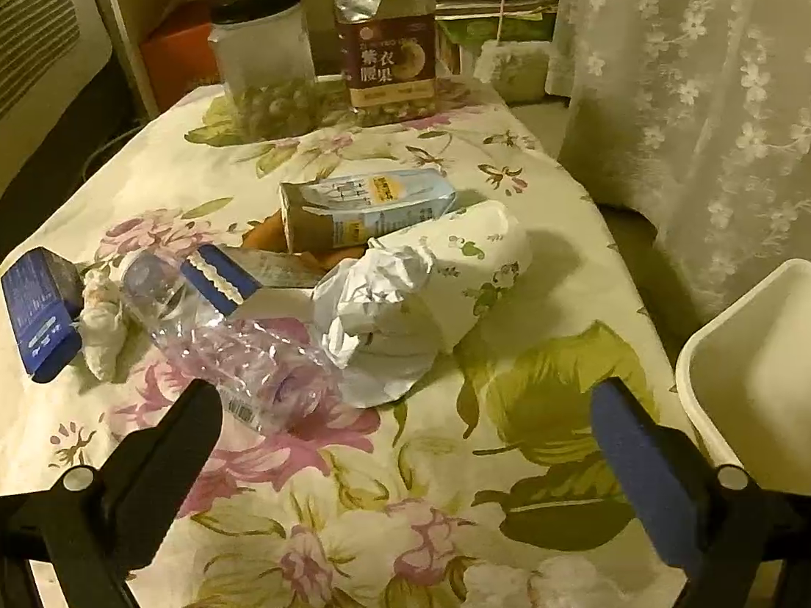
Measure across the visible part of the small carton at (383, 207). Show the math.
True size ~ 11.7 cm
Edges: (284, 219), (454, 200)
Size in the image = sqrt((454 - 284)**2 + (219 - 200)**2) = 171 px
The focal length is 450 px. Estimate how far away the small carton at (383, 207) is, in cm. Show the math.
Depth = focal length * true size / size in the image = 450 * 11.7 / 171 = 30.8 cm
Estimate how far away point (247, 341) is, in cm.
23.0
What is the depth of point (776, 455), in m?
0.293
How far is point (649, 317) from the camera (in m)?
0.276
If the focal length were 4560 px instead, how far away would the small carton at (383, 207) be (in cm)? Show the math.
Depth = focal length * true size / size in the image = 4560 * 11.7 / 171 = 312.0 cm
